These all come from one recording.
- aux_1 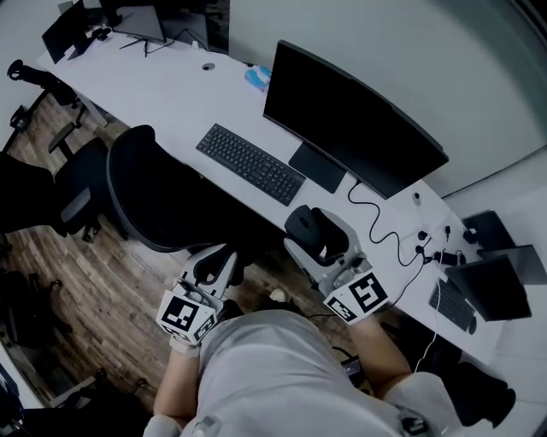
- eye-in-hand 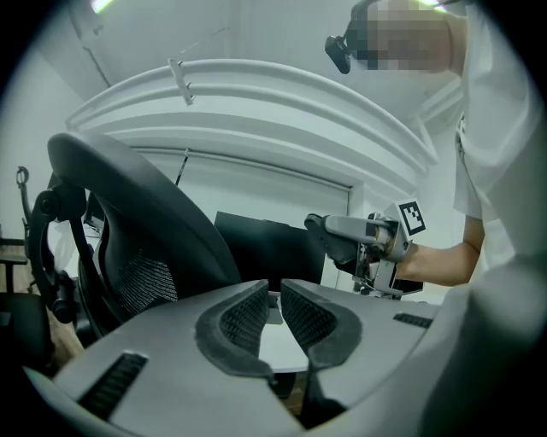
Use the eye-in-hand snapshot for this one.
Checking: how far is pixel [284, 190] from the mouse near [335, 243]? Approximately 42.2 inches.
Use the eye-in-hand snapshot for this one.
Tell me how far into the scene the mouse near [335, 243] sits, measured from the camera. Approximately 8.0 inches.
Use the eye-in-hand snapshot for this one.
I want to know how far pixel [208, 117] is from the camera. Approximately 36.3 inches.
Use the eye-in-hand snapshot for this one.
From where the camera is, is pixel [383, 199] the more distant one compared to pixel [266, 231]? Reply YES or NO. YES.
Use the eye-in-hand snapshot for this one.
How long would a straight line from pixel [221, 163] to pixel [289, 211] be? Approximately 32.7 inches.
